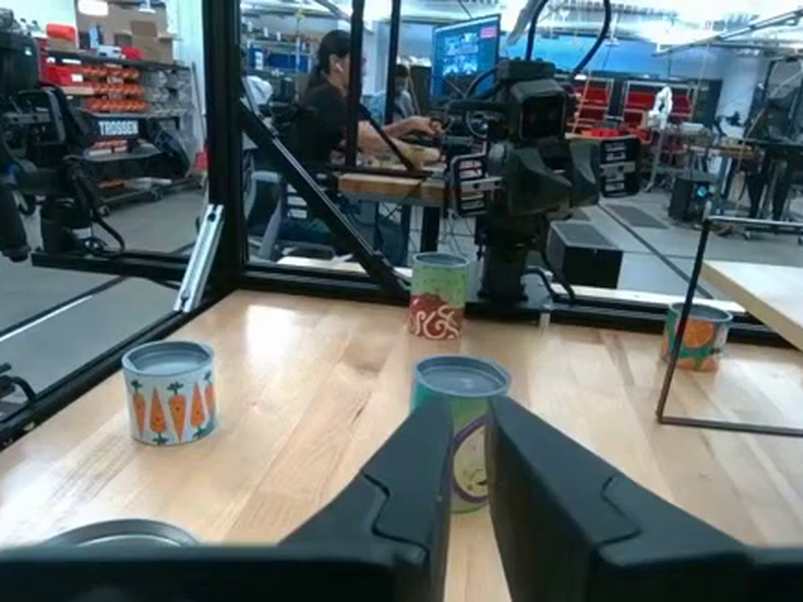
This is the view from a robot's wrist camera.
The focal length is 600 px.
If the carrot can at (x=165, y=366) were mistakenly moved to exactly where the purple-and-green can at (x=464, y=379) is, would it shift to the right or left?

right

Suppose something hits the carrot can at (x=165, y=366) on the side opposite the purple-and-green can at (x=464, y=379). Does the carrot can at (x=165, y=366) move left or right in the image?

right

